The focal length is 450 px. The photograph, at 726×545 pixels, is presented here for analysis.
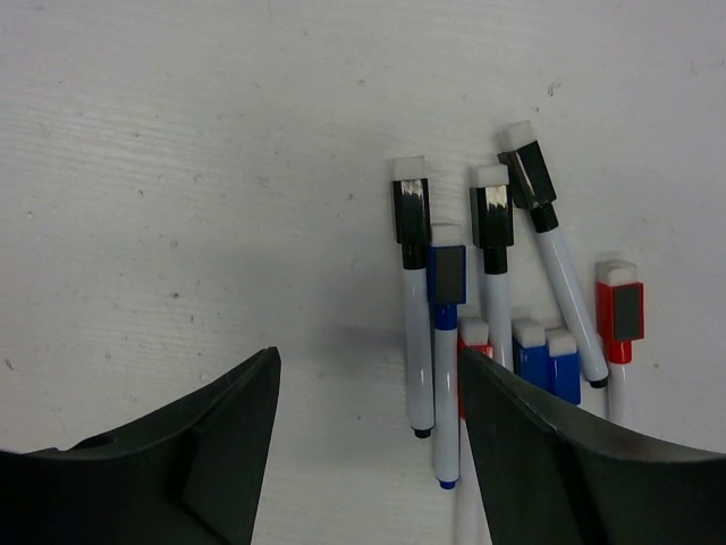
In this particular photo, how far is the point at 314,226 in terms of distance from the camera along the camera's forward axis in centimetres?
17.2

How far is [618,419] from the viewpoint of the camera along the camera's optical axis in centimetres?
19.2

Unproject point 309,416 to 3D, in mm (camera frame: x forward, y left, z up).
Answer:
(188, 27, -57)

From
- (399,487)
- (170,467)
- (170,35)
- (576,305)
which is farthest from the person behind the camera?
(399,487)

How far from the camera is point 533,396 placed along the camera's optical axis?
0.317 ft

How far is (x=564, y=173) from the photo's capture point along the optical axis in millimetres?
172

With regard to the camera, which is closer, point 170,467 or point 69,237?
point 170,467

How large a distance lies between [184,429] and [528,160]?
0.138 metres

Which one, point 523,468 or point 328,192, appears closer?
point 523,468

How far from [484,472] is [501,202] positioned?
3.67 inches

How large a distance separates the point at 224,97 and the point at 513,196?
0.373ft

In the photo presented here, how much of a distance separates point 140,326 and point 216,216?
0.179 ft

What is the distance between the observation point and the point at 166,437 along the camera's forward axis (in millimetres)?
73

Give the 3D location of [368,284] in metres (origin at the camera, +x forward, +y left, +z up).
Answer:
(0.178, 0.002, -0.002)

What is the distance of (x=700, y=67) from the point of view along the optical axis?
16.7 centimetres

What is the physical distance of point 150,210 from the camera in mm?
168

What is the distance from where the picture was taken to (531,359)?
0.174 meters

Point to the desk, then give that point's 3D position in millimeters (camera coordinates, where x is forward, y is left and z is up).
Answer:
(171,170), at (165, 75, 40)
